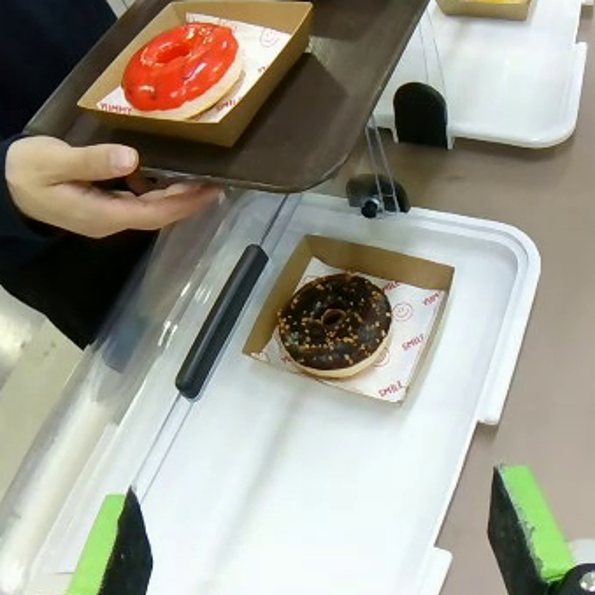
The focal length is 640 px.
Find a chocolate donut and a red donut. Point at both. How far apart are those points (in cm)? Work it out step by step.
Chocolate donut: at (334, 325), depth ≈ 51.1 cm
Red donut: at (186, 67), depth ≈ 40.8 cm
Difference across the image ≈ 20.7 cm
Depth difference = 51.1 - 40.8 = 10.3 cm
Straight-line distance = √(difference across the image² + depth difference²) = √(20.7² + 10.3²) = 23.1 cm
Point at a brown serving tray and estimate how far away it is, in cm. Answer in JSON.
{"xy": [304, 134], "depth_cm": 39.4}
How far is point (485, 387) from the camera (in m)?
0.46
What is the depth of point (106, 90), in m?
0.45
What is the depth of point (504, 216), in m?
0.57
